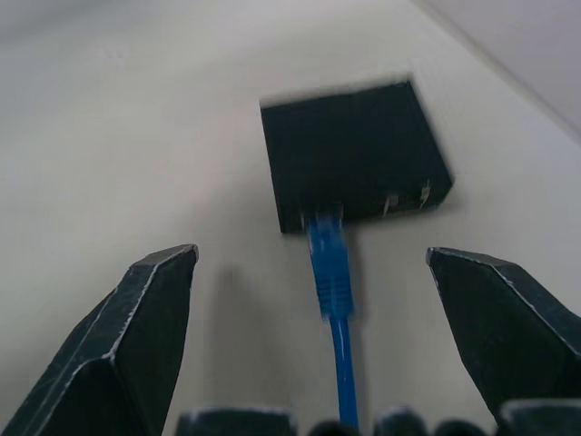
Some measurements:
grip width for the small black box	53 mm
